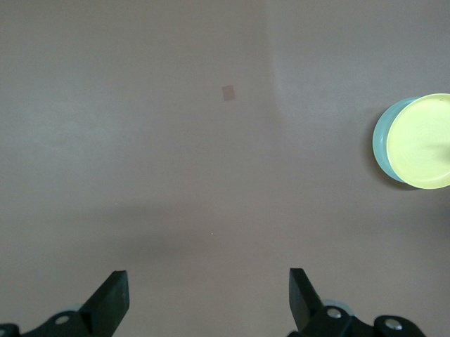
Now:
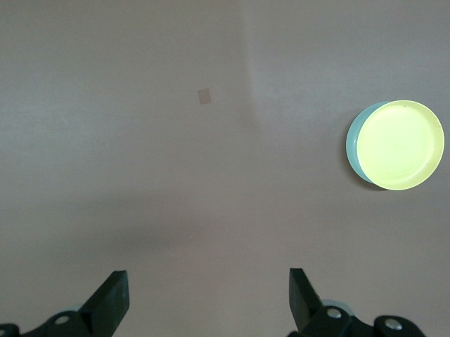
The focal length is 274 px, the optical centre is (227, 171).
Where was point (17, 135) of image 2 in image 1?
[48, 132]
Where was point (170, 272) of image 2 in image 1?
[191, 270]
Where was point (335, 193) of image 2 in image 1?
[361, 192]
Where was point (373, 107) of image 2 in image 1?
[402, 102]
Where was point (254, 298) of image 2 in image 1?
[276, 299]
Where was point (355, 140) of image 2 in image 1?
[383, 136]
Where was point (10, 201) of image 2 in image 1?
[39, 195]
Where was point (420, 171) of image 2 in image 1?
out of view
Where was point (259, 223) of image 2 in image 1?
[282, 222]
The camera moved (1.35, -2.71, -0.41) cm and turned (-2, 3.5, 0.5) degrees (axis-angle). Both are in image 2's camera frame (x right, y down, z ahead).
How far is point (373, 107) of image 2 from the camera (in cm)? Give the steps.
Match in image 1: (402, 102)
Lens distortion: small
Without the rotation = (402, 102) rotated by (2, -3.5, -0.5) degrees = (380, 93)
Disparity in y = 93 − 107 = -14 px
Pixels from centre = 93 − 171 = -78 px
Depth = (focal length × move down − pixels from centre × move ahead) ÷ disparity = (274 × (-2.71) − (-78) × (-0.41)) ÷ (-14) = (-742.54 − 31.98) ÷ (-14) = -774.52 ÷ (-14) = 55.3 cm
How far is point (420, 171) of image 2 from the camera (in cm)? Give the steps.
Match in image 1: out of view, so can't triangulate
Estimated depth ≈ 57.9 cm
